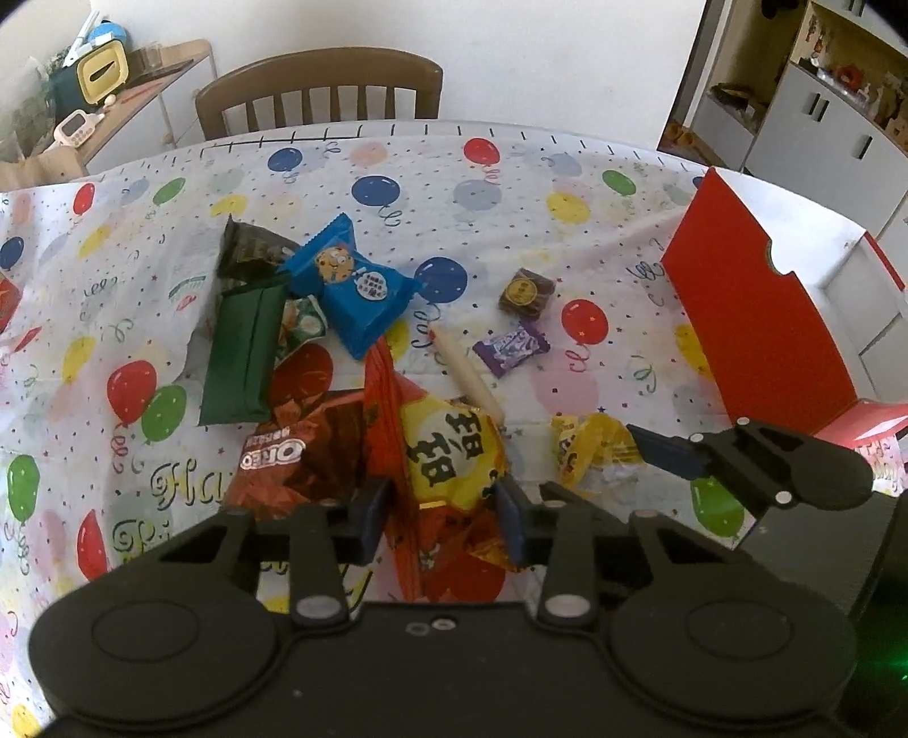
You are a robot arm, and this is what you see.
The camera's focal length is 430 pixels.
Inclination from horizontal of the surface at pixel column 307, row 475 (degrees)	36
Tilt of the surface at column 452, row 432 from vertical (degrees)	77
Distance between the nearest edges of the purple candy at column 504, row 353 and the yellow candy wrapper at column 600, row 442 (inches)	2
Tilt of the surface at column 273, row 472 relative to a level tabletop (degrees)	25
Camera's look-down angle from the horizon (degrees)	57
